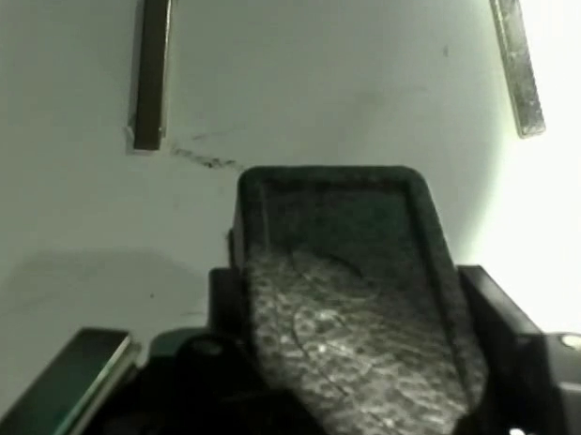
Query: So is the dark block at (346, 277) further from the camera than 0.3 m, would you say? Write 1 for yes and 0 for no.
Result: 0
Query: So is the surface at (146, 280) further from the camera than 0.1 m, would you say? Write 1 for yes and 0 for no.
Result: 1
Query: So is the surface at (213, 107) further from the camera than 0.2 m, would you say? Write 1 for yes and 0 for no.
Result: 1
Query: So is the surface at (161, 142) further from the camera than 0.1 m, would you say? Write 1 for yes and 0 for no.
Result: 1
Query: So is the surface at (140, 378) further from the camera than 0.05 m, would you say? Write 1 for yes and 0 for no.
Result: 1
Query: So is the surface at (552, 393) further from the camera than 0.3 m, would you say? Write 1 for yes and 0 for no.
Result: 0
